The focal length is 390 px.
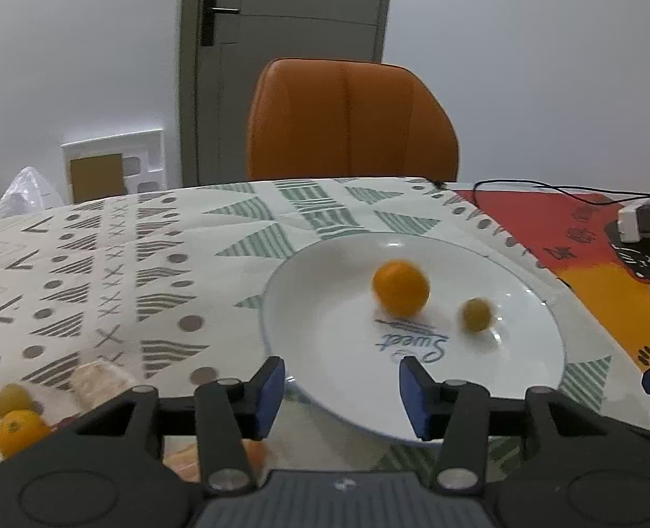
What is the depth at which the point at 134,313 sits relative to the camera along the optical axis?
26.2 centimetres

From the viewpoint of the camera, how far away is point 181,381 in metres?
0.230

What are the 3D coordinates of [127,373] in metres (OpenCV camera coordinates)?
(-0.131, 0.071, 0.227)

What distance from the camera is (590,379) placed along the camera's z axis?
0.801 feet

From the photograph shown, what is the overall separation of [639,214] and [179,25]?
1.602 metres

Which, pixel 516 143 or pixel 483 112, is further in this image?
pixel 483 112

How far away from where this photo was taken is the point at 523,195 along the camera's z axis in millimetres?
593

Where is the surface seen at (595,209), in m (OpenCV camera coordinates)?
(0.501, -0.105, 0.596)

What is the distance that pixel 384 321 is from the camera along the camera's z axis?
0.287m

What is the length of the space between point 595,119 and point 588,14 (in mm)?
277

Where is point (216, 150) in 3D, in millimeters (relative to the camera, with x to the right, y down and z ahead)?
(-475, -493, 1608)

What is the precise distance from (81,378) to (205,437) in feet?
0.621

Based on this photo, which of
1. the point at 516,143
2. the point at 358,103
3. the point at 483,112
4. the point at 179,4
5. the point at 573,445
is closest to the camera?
the point at 573,445

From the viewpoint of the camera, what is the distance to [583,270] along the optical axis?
400mm

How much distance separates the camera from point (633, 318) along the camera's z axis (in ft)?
1.067

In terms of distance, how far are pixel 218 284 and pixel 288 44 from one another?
1489 mm

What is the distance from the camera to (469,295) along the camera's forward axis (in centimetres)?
30.3

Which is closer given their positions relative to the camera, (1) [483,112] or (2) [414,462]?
(2) [414,462]

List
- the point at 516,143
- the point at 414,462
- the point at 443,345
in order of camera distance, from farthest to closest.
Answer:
the point at 516,143, the point at 443,345, the point at 414,462

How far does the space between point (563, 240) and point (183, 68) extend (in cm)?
149.2

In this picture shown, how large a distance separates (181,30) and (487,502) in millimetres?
1682

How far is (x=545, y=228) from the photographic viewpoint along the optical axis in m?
0.491

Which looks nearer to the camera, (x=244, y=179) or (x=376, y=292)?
(x=376, y=292)
